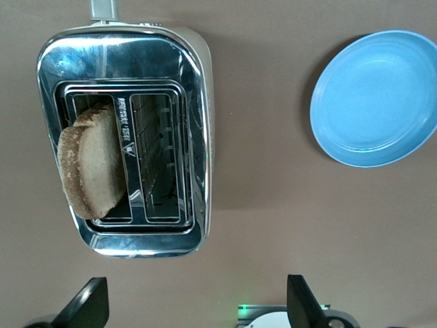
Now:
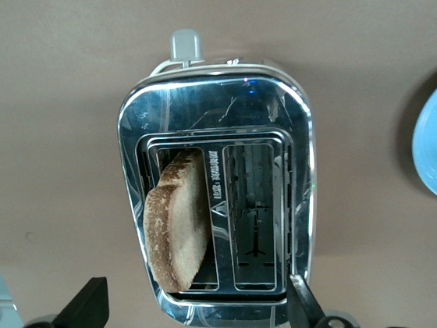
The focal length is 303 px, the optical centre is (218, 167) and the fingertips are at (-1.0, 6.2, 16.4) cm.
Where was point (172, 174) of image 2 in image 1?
[86, 117]
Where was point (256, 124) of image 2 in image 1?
[156, 76]
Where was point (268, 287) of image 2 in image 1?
[174, 219]
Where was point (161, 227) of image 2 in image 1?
[72, 158]
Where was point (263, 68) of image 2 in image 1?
[163, 29]
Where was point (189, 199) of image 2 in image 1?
[103, 141]
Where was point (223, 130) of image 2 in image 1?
[129, 80]
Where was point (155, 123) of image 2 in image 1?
[70, 71]
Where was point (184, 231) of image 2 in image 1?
[98, 167]
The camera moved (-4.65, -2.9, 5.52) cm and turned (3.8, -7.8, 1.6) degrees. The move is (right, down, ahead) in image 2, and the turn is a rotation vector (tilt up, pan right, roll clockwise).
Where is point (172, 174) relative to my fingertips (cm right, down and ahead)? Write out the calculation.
In image 1: (86, 117)
Lens distortion: small
Without the rotation = (86, 117) rotated by (-3.8, 7.8, -1.6) degrees = (132, 142)
Disparity in x = 132 − 172 = -40 px
Pixels from centre = 132 − 218 = -86 px
Depth = (focal length × move right − pixels from centre × move ahead) ÷ disparity = (303 × (-4.65) − (-86) × 5.52) ÷ (-40) = (-1408.95 − (-474.72)) ÷ (-40) = -934.23 ÷ (-40) = 23.4 cm
Right of the camera = (x − centre x) × depth ÷ focal length = (172 − 218) × 23.4 ÷ 303 = -3.6 cm
Down from the camera = (y − centre y) × depth ÷ focal length = (174 − 167) × 23.4 ÷ 303 = 0.5 cm
From the fingertips = (right, down, depth) − fingertips = (-3.6, 0.5, 23.4) − (-1.0, 6.2, 16.4) = (-2.6, -5.7, 7.0) cm
Between the fingers? no
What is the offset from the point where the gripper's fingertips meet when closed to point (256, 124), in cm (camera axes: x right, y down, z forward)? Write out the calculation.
In image 1: (156, 76)
Lens distortion: small
Without the rotation = (156, 76) rotated by (-3.8, 7.8, -1.6) degrees = (197, 100)
Disparity in x = 197 − 256 = -59 px
Pixels from centre = 197 − 218 = -21 px
Depth = (focal length × move right − pixels from centre × move ahead) ÷ disparity = (303 × (-4.65) − (-21) × 5.52) ÷ (-59) = (-1408.95 − (-115.92)) ÷ (-59) = -1293.03 ÷ (-59) = 21.9 cm
Right of the camera = (x − centre x) × depth ÷ focal length = (256 − 218) × 21.9 ÷ 303 = 2.7 cm
Down from the camera = (y − centre y) × depth ÷ focal length = (124 − 167) × 21.9 ÷ 303 = -3.1 cm
From the fingertips = (right, down, depth) − fingertips = (2.7, -3.1, 21.9) − (-1.0, 6.2, 16.4) = (3.7, -9.3, 5.5) cm
Between the fingers? no
